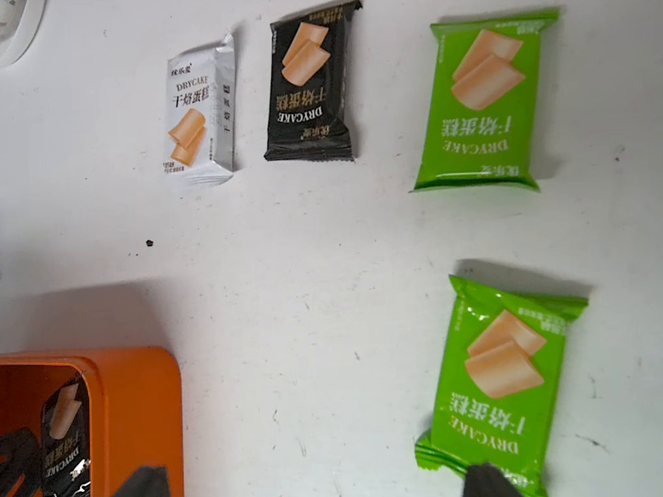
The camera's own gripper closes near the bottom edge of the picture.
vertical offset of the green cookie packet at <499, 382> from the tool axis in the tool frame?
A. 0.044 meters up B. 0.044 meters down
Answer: B.
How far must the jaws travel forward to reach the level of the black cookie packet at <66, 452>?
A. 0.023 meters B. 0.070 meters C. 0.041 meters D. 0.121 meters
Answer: D.
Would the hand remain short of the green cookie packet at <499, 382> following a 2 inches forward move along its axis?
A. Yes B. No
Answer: A.
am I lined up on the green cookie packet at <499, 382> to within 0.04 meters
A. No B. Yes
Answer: A.
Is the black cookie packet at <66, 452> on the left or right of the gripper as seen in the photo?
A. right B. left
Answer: B.
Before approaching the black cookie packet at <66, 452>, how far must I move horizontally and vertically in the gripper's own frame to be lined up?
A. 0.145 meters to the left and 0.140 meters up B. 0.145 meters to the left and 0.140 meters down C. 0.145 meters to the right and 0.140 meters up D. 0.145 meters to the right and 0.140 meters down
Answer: B.
